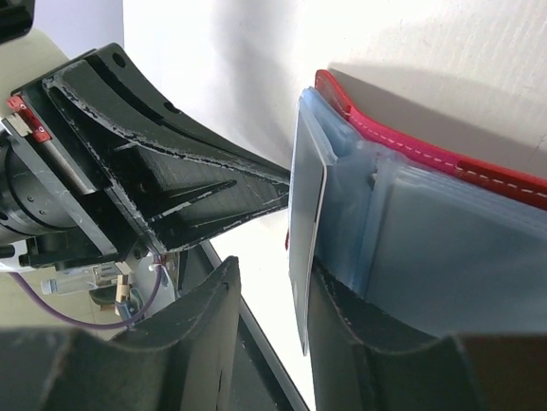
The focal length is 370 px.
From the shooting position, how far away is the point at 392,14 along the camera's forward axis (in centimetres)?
14.0

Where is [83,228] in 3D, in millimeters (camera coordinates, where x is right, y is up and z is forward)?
(-92, -11, 179)

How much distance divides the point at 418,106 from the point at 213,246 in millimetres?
243

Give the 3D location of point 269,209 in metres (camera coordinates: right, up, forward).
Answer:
(-0.002, -0.002, 0.197)

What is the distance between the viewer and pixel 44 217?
0.19m

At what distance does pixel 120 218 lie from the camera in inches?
7.54

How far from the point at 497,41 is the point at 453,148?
3.3 cm

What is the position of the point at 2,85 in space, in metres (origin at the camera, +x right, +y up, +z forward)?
(-0.111, 0.049, 0.153)

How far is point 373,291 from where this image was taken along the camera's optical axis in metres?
0.13

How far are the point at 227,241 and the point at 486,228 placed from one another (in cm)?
22.9

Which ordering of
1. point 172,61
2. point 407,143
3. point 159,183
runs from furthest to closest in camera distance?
point 172,61 → point 159,183 → point 407,143

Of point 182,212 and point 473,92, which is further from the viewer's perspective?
point 182,212

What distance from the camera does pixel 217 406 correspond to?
7.9cm

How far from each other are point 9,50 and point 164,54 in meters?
0.25

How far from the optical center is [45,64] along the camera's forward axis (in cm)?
16.6

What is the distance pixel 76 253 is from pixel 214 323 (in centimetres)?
36.6

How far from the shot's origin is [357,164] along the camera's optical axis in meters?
0.12

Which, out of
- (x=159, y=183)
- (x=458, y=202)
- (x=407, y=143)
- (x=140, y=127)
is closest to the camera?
(x=458, y=202)

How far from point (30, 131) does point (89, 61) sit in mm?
43

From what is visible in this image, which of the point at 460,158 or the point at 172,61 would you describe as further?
the point at 172,61

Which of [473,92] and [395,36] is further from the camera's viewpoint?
[395,36]

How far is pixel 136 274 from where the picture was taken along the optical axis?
0.74 m

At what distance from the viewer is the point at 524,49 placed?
103mm
